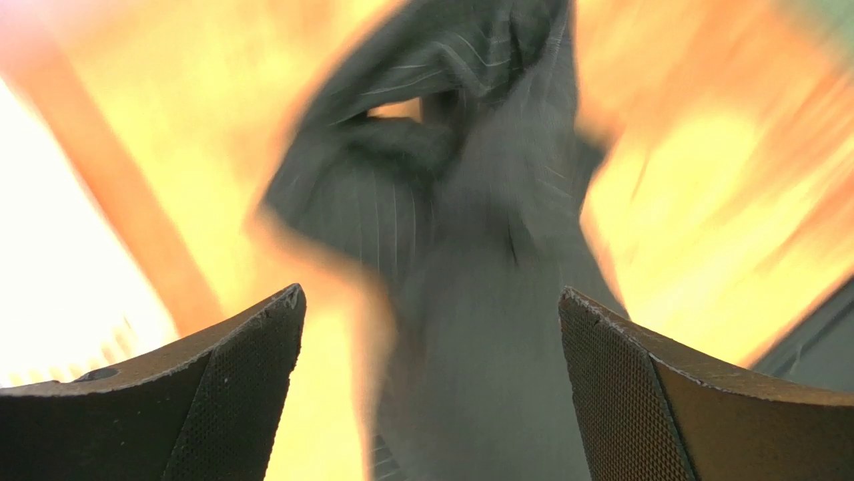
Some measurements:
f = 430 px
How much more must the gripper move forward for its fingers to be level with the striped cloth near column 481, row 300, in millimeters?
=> 136 millimeters.
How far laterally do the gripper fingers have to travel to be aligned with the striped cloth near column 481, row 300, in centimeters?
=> Right by 4.4 centimeters.
